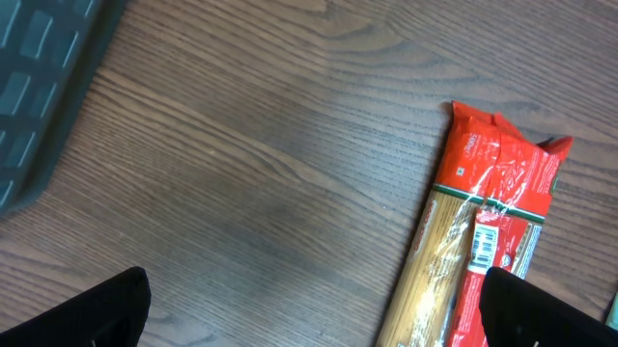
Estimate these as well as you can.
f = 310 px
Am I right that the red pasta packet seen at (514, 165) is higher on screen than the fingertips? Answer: Yes.
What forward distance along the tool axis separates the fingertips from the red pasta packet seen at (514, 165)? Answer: Approximately 4.9 inches.
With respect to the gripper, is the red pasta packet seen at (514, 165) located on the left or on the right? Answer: Right.
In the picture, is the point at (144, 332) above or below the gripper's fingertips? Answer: Below.
